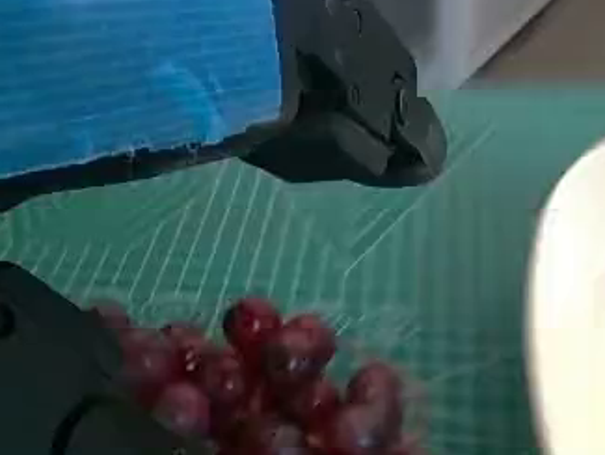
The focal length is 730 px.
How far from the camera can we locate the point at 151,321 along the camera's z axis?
284 mm

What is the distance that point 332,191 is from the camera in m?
0.341

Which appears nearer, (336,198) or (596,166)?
(596,166)

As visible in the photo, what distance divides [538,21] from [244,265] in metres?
2.110

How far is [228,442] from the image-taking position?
18.4cm

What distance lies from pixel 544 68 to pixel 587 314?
6.192 feet

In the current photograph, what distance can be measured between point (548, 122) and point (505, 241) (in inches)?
3.89

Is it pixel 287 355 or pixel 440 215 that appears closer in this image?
pixel 287 355

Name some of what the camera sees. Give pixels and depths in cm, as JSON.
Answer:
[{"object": "grapes", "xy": [298, 437], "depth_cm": 18.4}]

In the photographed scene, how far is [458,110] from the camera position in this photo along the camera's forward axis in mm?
388

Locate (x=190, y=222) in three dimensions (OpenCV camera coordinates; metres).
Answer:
(-0.051, -0.002, 0.332)

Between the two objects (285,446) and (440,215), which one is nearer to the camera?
(285,446)

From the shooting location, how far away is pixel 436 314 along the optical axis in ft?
0.904

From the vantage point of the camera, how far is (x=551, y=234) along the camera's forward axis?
214 millimetres

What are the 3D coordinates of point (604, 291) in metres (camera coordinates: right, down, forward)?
(0.099, 0.021, 0.240)

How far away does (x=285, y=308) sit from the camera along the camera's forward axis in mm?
283

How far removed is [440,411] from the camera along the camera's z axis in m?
0.240

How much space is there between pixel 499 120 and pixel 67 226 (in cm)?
22.1
